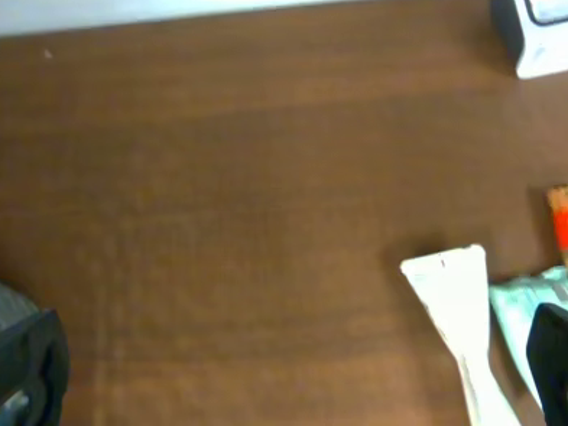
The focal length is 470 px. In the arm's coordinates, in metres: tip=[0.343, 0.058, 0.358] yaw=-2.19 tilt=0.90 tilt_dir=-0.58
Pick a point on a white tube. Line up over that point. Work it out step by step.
White tube: at (448, 279)
Where the gripper would land: (318, 375)
Gap right in the image ≈ 0.121 m
Gap up in the image ≈ 0.081 m
Image right, in the arm's axes = (cos(yaw), sin(yaw)) = (cos(-2.19), sin(-2.19)) = (-0.580, -0.814)
Image up, in the arm's axes = (-sin(yaw), cos(yaw)) = (0.814, -0.580)
Move = gap right × image right + gap up × image up = 0.121 × (-0.580, -0.814) + 0.081 × (0.814, -0.580) = (-0.004, -0.145) m
Goal = tip + move = (0.343, 0.058) + (-0.004, -0.145) = (0.339, -0.087) m
Length of the move = √((-0.004)² + (-0.145)²) = 0.145 m
Already lined up (within 0.02 m)? 0.145 ≥ 0.02, so no
